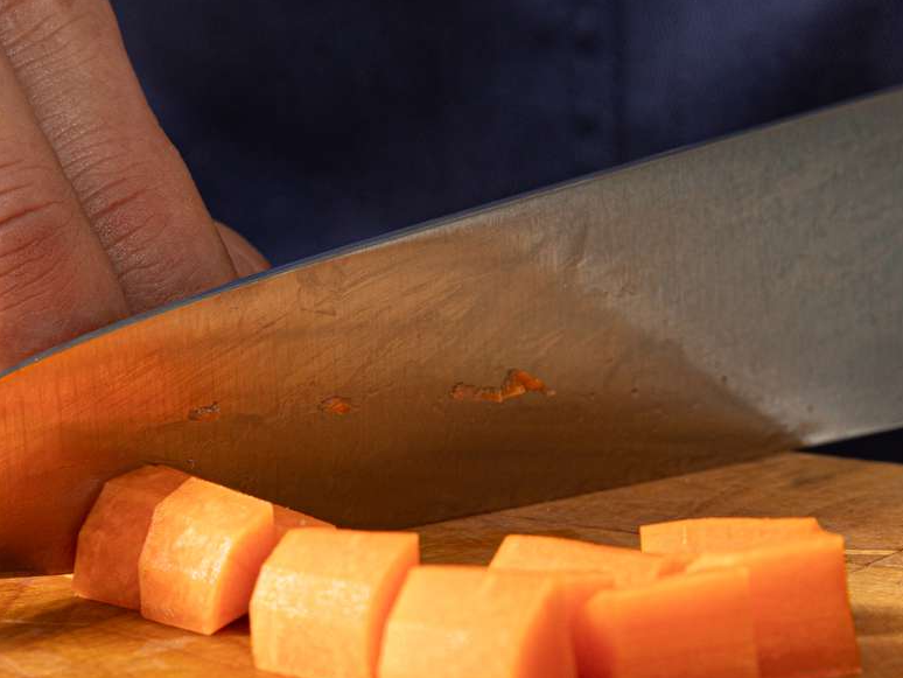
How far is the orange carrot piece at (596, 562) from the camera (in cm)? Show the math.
Edge pixels: (498, 546), (677, 571)
Physical size: about 1.8 cm
Size in pixels = sqrt((677 - 498)^2 + (571 - 546)^2) = 181 px
Focal length: about 3470 px
Depth = focal length * physical size / size in pixels = 3470 * 1.8 / 181 = 34.5 cm
